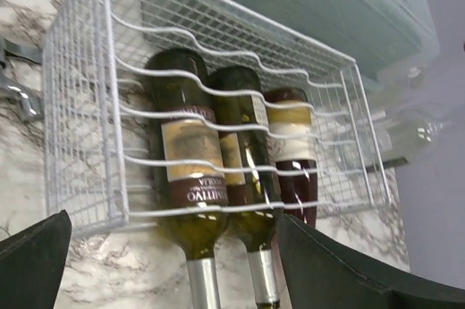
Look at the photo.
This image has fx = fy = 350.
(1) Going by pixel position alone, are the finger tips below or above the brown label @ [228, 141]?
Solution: Below.
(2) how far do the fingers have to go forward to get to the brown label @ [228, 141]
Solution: About 20.2 centimeters.
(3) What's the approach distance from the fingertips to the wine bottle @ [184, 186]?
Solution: About 13.1 centimeters.
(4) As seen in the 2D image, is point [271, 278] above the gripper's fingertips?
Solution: No.
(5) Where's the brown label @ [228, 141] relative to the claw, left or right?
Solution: Right.
